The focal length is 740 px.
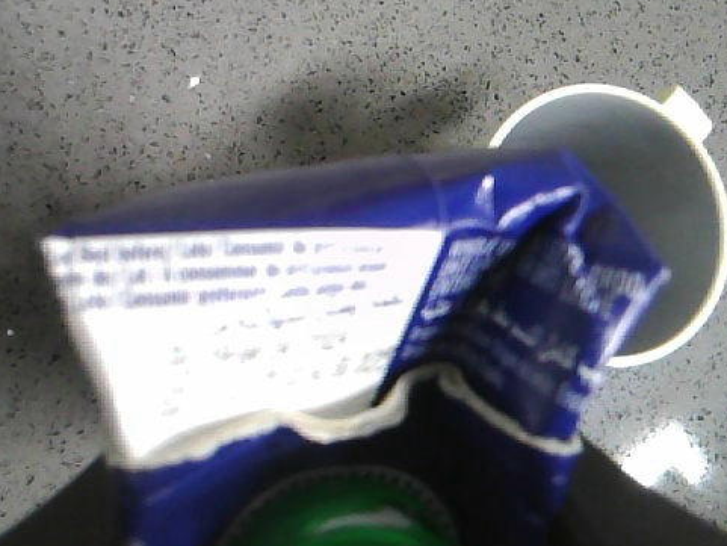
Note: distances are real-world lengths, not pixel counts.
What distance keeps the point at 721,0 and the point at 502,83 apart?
0.120 metres

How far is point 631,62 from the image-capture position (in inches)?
13.24

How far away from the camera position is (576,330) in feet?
0.243

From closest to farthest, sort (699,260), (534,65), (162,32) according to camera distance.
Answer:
(699,260)
(162,32)
(534,65)

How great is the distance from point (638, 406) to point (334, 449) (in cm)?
26.9

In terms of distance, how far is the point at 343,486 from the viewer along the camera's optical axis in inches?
3.22

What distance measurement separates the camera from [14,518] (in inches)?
10.55

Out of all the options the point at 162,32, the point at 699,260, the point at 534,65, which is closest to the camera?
the point at 699,260

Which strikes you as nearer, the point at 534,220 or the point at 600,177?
the point at 534,220

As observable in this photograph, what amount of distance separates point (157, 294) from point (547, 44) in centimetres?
30.7

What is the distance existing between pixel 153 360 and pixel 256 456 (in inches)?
0.70

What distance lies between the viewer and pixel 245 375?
71mm

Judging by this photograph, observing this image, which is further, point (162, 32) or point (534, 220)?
point (162, 32)

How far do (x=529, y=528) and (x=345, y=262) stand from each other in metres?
0.038

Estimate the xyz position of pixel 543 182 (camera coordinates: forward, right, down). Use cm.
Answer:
(7.7, 1.9, -0.9)

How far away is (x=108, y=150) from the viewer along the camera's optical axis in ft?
0.947

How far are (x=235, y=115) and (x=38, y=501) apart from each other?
0.161m

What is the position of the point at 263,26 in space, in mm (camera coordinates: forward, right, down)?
(308, -42, -104)

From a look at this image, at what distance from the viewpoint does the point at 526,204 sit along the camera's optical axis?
76 millimetres

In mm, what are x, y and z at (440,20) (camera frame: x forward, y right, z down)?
(326, 35, -113)

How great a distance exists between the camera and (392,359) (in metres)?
0.081

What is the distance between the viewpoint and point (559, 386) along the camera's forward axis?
3.02 inches

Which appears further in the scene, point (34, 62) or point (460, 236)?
point (34, 62)
